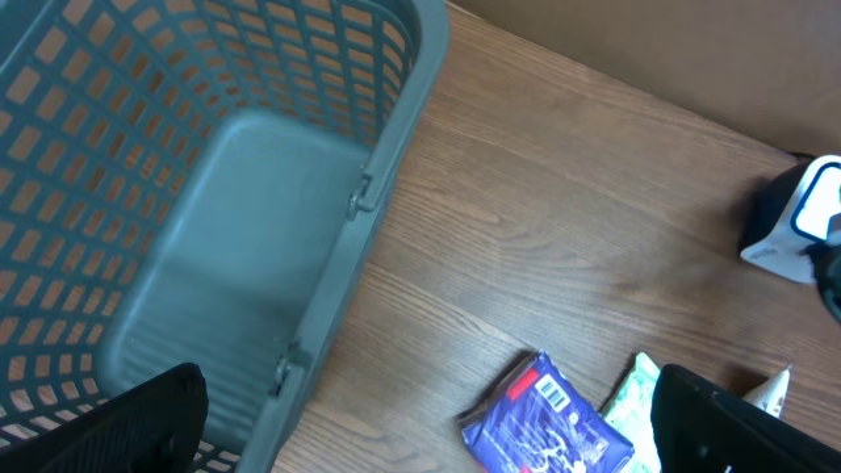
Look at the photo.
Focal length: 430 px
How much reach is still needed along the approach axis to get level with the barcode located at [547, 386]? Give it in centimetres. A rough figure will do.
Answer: 25 cm
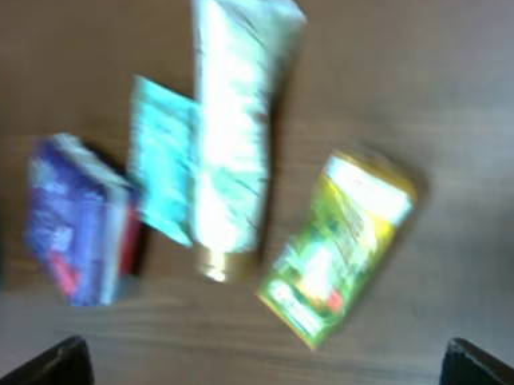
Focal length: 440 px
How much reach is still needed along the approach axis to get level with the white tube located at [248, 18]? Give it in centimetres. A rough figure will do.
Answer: 25 cm
